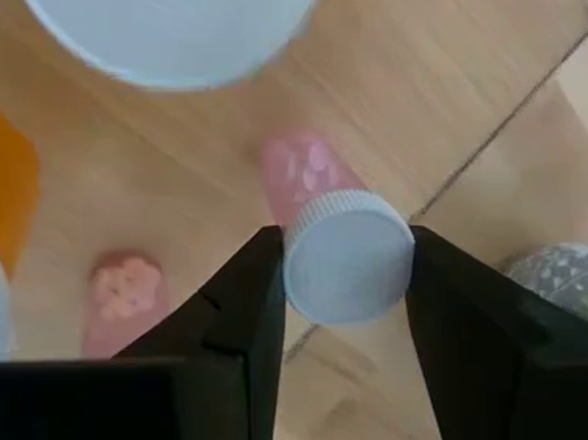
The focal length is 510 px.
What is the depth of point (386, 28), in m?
0.156
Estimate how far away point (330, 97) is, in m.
0.157
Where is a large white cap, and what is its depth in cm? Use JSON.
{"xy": [350, 240], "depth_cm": 9.2}
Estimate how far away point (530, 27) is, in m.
0.173
